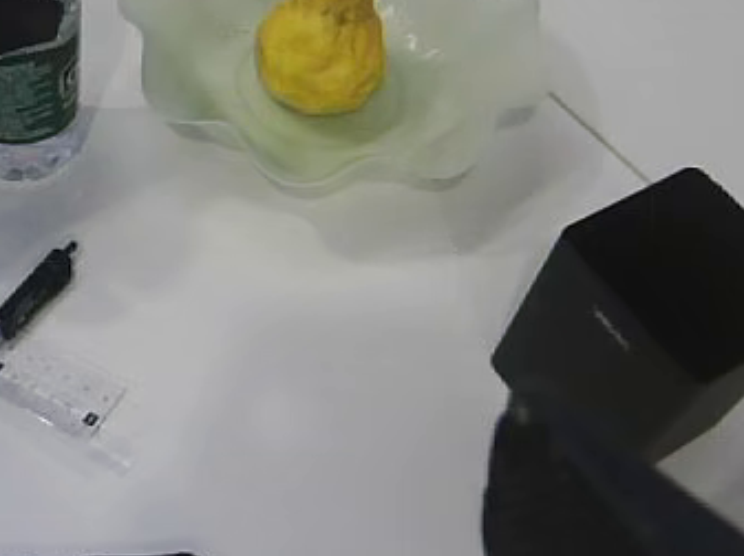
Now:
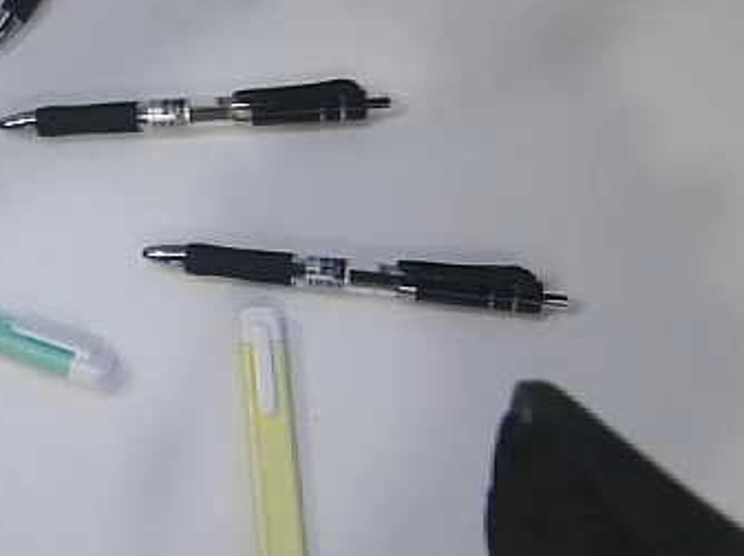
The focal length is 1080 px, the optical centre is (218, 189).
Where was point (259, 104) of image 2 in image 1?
out of view
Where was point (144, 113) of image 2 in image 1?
out of view
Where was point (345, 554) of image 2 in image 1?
out of view
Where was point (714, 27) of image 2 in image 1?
hidden
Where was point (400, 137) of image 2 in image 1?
out of view
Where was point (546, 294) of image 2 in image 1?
out of view
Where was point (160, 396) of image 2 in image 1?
out of view
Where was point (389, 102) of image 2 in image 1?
out of view
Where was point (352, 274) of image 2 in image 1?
out of view
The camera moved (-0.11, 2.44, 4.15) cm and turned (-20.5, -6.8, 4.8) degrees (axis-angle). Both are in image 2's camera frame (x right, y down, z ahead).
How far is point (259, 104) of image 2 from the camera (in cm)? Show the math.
In image 1: out of view, so can't triangulate
Depth by eye ≈ 39.9 cm
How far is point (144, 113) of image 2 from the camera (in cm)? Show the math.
In image 1: out of view, so can't triangulate
Depth by eye ≈ 40.2 cm
